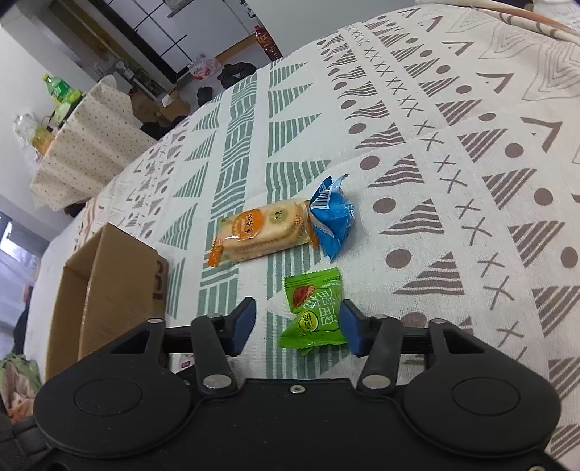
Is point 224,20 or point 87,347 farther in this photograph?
point 224,20

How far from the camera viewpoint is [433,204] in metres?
0.177

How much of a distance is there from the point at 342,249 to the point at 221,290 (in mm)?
117

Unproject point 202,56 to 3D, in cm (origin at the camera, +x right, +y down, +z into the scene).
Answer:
(-89.0, -171.2, 200.9)

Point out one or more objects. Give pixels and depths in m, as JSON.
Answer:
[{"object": "flat green packet", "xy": [314, 308], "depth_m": 0.159}, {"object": "cloth-draped side table", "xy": [87, 141], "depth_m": 0.654}, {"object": "patterned cloth", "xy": [453, 181], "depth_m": 0.175}, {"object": "patterned tablecloth", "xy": [453, 152], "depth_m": 0.184}]

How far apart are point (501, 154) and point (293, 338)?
0.670ft

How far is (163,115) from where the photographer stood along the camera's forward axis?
172.4cm

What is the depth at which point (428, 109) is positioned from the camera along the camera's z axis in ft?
0.694

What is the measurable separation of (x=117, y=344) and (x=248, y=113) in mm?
381

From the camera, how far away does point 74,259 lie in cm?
26.5

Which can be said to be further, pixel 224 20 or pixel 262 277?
pixel 224 20

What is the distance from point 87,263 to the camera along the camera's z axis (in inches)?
10.87

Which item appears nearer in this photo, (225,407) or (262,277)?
(225,407)

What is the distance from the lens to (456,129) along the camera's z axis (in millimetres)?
189

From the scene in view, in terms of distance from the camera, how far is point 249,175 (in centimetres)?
29.6

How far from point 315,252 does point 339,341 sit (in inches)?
3.00

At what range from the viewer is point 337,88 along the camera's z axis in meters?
0.291

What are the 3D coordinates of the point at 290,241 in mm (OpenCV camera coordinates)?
(-5, 2, 211)
